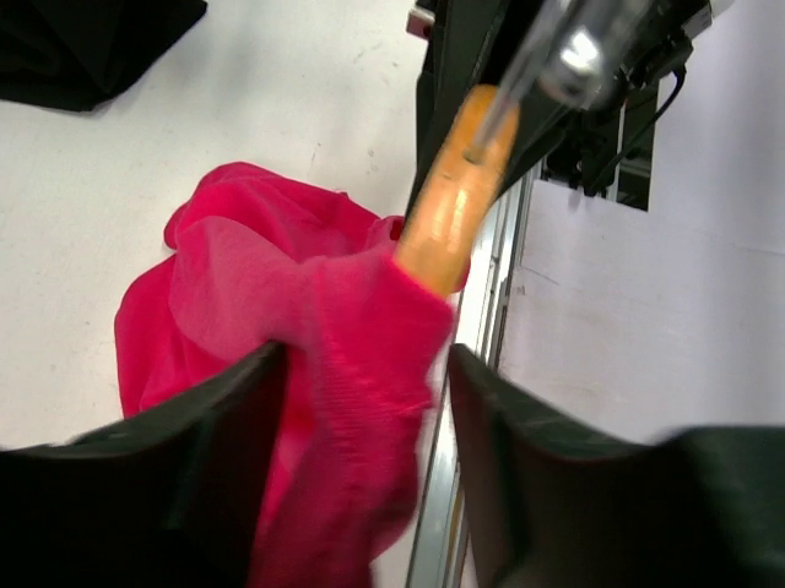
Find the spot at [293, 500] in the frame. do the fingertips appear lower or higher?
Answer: higher
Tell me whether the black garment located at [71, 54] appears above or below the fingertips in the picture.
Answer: above
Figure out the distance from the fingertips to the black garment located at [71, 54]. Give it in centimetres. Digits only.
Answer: 40.3
